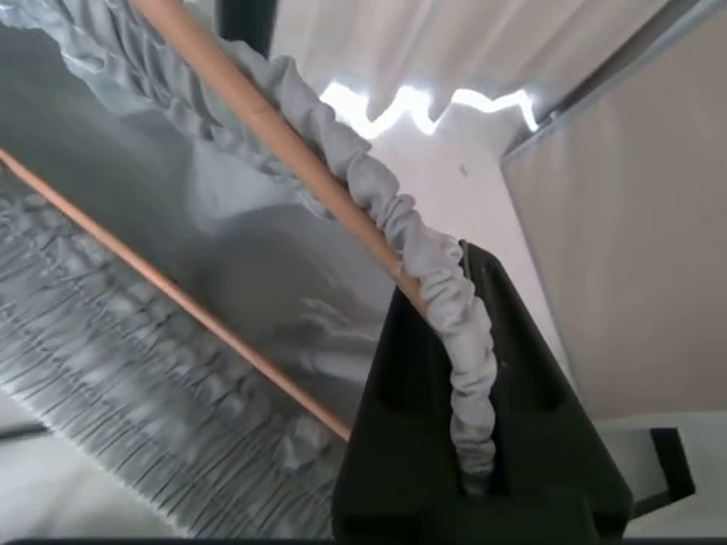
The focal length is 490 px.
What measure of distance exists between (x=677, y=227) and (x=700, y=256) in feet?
0.275

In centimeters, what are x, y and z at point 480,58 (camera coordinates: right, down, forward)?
(30.7, -56.0, 125.2)

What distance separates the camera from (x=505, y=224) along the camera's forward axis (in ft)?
4.802

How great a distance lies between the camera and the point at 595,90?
124.2 cm

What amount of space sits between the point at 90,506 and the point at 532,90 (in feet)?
4.900

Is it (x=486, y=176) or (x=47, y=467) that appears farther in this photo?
(x=486, y=176)

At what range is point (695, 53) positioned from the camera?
0.986 m

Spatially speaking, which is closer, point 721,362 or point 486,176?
point 721,362

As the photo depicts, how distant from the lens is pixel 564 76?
4.555ft

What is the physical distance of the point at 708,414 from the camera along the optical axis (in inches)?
41.35

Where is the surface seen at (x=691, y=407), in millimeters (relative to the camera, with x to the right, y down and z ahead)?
(770, 319, 1081)

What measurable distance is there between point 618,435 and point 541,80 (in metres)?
1.043

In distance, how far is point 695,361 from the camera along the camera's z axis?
1055mm

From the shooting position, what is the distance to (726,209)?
37.75 inches

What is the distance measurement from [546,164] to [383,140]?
490 mm

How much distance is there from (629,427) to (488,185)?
2.601 ft

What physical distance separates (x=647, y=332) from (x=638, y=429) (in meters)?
0.351

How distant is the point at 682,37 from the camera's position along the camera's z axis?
3.318 ft

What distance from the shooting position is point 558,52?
1.273 meters

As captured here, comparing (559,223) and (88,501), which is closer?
(88,501)

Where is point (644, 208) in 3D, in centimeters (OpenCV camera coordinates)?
(68.5, -15.8, 113.6)
